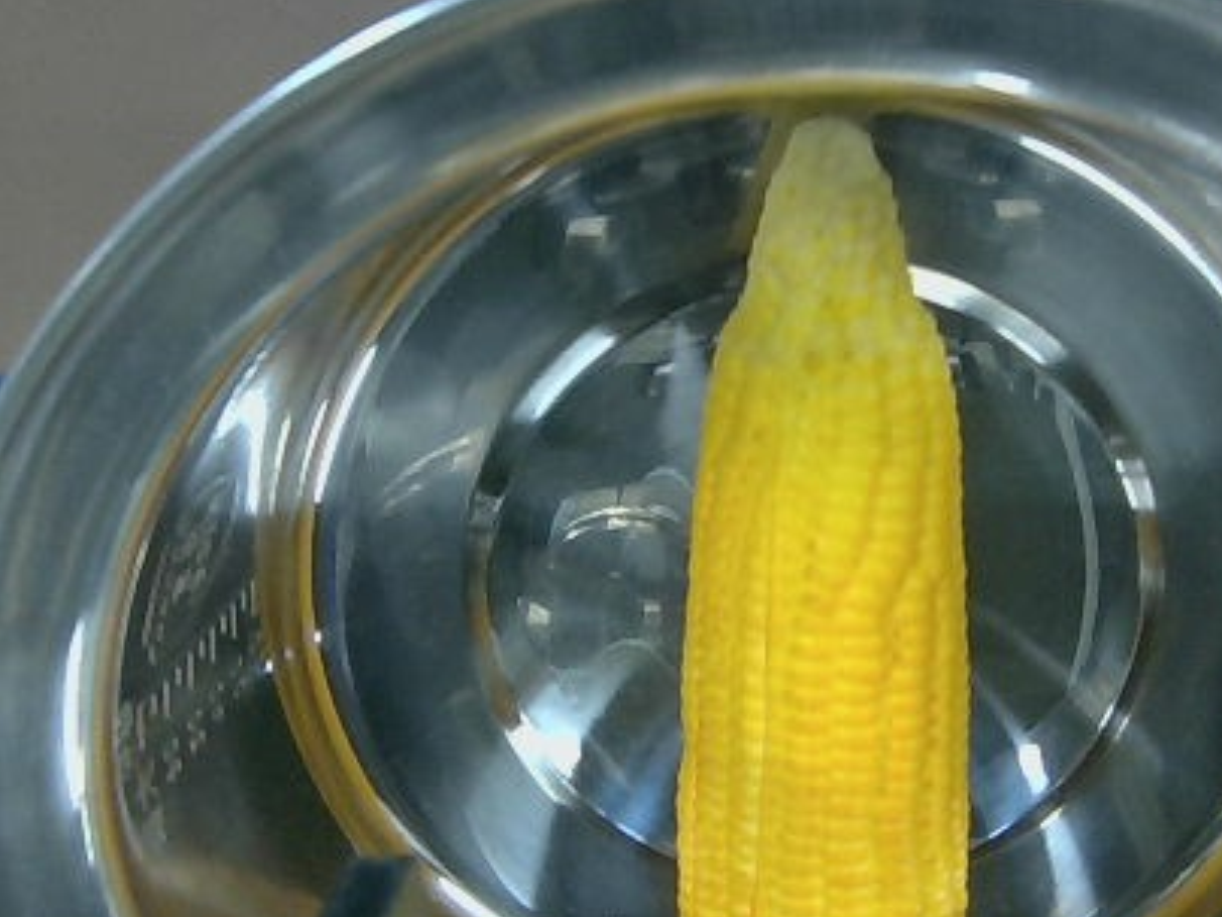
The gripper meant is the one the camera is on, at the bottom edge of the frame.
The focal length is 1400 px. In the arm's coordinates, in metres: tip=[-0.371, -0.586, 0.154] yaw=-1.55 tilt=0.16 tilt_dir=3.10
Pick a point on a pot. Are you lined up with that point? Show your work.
Pot: pixel (310, 573)
Going straight down, the gripper lands at: (814, 650)
Gap right in the picture ≈ -0.091 m
Gap up in the picture ≈ -0.005 m (measured parallel to the ground, though from here the point appears above the landing spot)
Picture right, in the arm's axes = (cos(yaw), sin(yaw)) = (cos(-1.55), sin(-1.55)) = (0.021, -1.000)
Picture up, in the arm's axes = (-sin(yaw), cos(yaw)) = (1.000, 0.021)
Move = gap right × picture right + gap up × picture up = -0.091 × (0.021, -1.000) + (-0.005) × (1.000, 0.021) = (-0.007, 0.091) m
New position = tip + move = (-0.371, -0.586) + (-0.007, 0.091) = (-0.378, -0.495) m
Length of the move = √((-0.007)² + 0.091²) = 0.091 m
Lined up (within 0.02 m)? 0.091 ≥ 0.02, so no
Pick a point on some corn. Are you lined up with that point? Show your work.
Corn: pixel (821, 791)
Going straight down, the gripper lands at: (814, 650)
Gap right in the picture ≈ 0.002 m
Gap up in the picture ≈ -0.024 m
Picture right, in the arm's axes = (cos(yaw), sin(yaw)) = (cos(-1.55), sin(-1.55)) = (0.021, -1.000)
Picture up, in the arm's axes = (-sin(yaw), cos(yaw)) = (1.000, 0.021)
Move = gap right × picture right + gap up × picture up = 0.002 × (0.021, -1.000) + (-0.024) × (1.000, 0.021) = (-0.024, -0.003) m
New position = tip + move = (-0.371, -0.586) + (-0.024, -0.003) = (-0.395, -0.589) m
Length of the move = √((-0.024)² + (-0.003)²) = 0.024 m
Lined up (within 0.02 m)? 0.024 ≥ 0.02, so no
